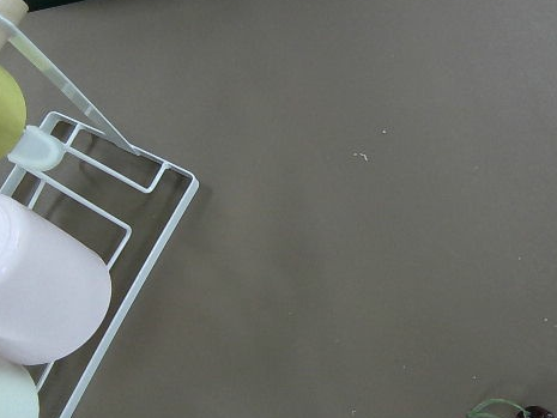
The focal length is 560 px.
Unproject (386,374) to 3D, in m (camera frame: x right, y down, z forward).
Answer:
(0.074, 0.114, 0.380)

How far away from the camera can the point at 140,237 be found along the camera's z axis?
16.71 inches

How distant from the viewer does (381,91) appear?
17.33 inches

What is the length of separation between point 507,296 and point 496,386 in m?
0.063

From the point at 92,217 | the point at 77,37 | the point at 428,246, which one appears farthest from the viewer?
the point at 77,37

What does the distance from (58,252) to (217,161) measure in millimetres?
170

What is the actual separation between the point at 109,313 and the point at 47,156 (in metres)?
0.172

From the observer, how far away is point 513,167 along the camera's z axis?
412mm

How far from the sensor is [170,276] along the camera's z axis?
1.363ft

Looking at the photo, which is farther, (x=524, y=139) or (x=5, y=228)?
(x=524, y=139)

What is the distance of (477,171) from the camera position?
41.4 cm

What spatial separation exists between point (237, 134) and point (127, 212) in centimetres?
10.3

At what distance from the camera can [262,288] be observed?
1.331 ft

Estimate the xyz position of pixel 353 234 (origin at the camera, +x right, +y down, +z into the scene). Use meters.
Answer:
(0.056, 0.019, 0.410)

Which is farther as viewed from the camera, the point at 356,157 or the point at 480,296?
the point at 356,157

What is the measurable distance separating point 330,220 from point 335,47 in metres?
0.147

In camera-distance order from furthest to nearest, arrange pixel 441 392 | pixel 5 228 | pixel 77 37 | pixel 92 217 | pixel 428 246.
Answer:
pixel 77 37
pixel 92 217
pixel 428 246
pixel 441 392
pixel 5 228

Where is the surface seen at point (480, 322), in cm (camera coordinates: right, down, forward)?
(14.2, 8.0, 38.3)

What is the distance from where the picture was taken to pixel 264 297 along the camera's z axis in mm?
404

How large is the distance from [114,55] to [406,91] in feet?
0.794

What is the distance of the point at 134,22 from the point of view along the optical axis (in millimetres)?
481

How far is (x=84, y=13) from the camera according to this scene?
48.8 centimetres

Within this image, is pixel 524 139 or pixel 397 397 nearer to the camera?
pixel 397 397
